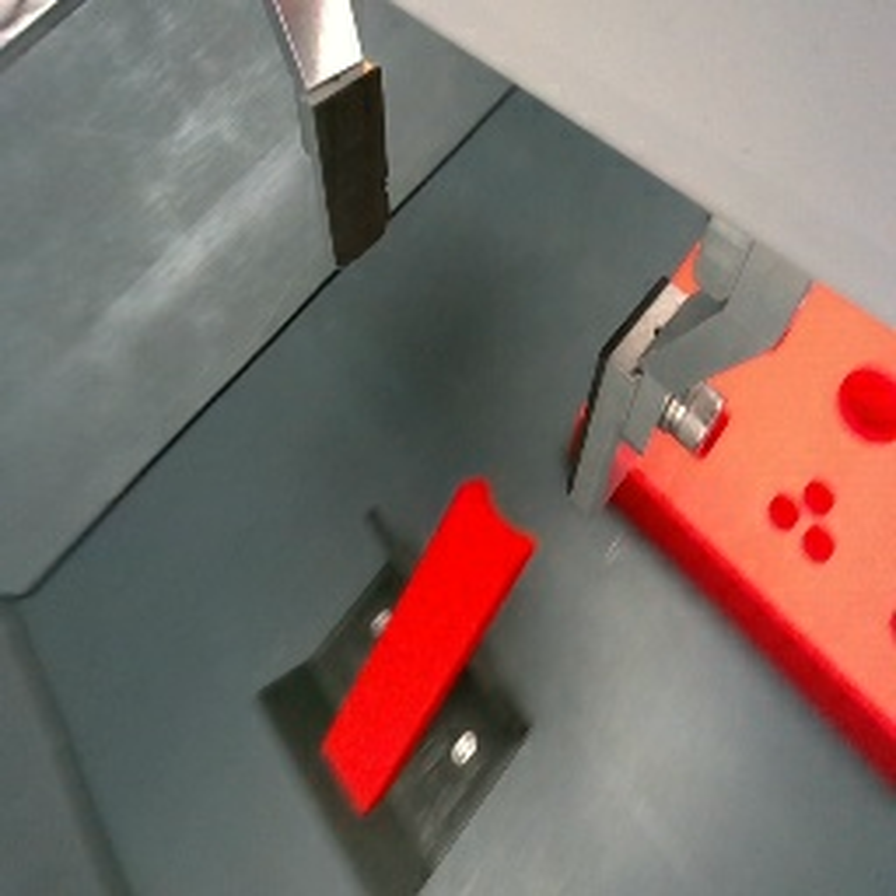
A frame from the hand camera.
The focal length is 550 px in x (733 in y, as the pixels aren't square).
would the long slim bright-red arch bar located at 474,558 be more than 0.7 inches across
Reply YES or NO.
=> YES.
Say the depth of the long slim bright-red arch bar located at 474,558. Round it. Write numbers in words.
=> Ten inches.
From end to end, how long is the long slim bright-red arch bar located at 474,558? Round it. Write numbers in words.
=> Six inches.
